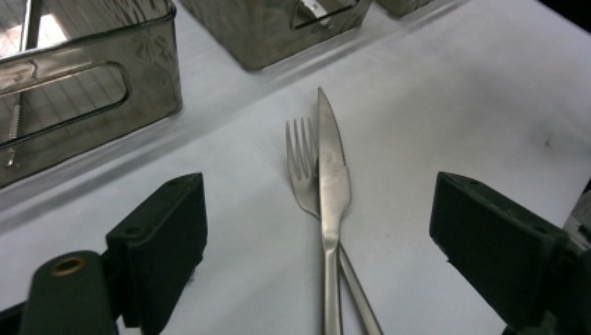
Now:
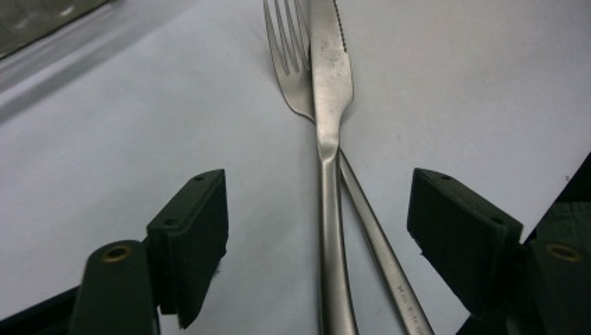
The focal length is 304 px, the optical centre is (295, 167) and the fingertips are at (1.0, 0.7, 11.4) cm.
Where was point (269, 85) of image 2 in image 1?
[284, 187]
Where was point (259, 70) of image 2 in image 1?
[277, 174]
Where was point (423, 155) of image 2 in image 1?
[407, 251]
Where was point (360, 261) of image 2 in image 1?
out of view
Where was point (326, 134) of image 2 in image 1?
[329, 230]
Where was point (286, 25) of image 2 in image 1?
[301, 143]
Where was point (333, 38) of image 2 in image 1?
[336, 154]
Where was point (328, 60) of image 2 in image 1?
[332, 171]
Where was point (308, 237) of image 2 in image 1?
[310, 319]
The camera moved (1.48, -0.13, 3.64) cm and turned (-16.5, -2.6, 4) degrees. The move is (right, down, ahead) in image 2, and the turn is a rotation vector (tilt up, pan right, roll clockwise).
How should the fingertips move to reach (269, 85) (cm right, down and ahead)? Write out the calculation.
In image 1: (284, 187)
Lens distortion: small
With the camera's turn undone = (284, 187) rotated by (16.5, 2.6, -4) degrees = (296, 99)
Disparity in x = 296 - 269 = 27 px
Pixels from centre = 296 - 295 = 1 px
Depth = (focal length * move right - pixels from centre * move ahead) / disparity = (304 * 1.48 - 1 * 3.64) / 27 = (449.92 - 3.64) / 27 = 446.28 / 27 = 16.5 cm
Right of the camera = (x - centre x) * depth / focal length = (269 - 295) * 16.5 / 304 = -1.4 cm
Down from the camera = (y - centre y) * depth / focal length = (85 - 167) * 16.5 / 304 = -4.5 cm
From the fingertips = (right, down, depth) - fingertips = (-1.4, -4.5, 16.5) - (1.0, 0.7, 11.4) = (-2.4, -5.2, 5.1) cm
Is that point where the fingertips would close? no
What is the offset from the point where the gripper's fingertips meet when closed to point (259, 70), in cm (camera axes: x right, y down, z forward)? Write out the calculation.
In image 1: (277, 174)
Lens distortion: small
With the camera's turn undone = (277, 174) rotated by (16.5, 2.6, -4) degrees = (288, 85)
Disparity in x = 288 - 259 = 29 px
Pixels from centre = 288 - 295 = -7 px
Depth = (focal length * move right - pixels from centre * move ahead) / disparity = (304 * 1.48 - (-7) * 3.64) / 29 = (449.92 - (-25.48)) / 29 = 475.4 / 29 = 16.4 cm
Right of the camera = (x - centre x) * depth / focal length = (259 - 295) * 16.4 / 304 = -1.9 cm
Down from the camera = (y - centre y) * depth / focal length = (70 - 167) * 16.4 / 304 = -5.2 cm
From the fingertips = (right, down, depth) - fingertips = (-1.9, -5.2, 16.4) - (1.0, 0.7, 11.4) = (-2.9, -5.9, 5.0) cm
Is that point where the fingertips would close? no
